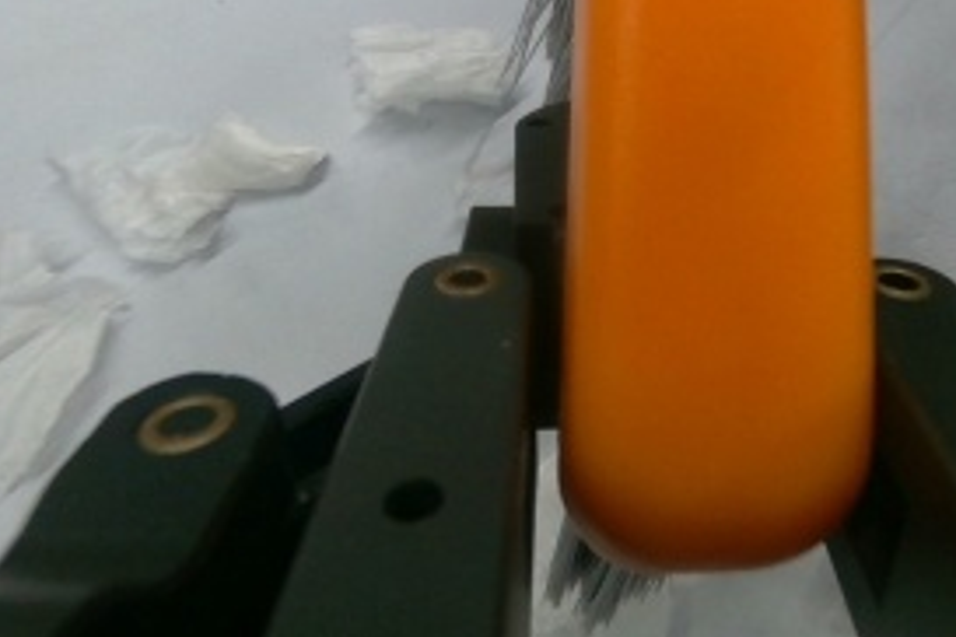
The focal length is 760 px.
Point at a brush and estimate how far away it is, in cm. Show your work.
Location: (695, 22)
Endpoints: (570, 225), (868, 216)
Size in pixels = sqrt((868 - 570)^2 + (225 - 216)^2) = 298 px
True size ≈ 2.7 cm
Distance from the camera = focal length * true size / size in pixels = 760 * 2.7 / 298 = 6.9 cm
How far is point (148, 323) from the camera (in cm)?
18.7
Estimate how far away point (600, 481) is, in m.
0.067
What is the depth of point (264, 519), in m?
0.060
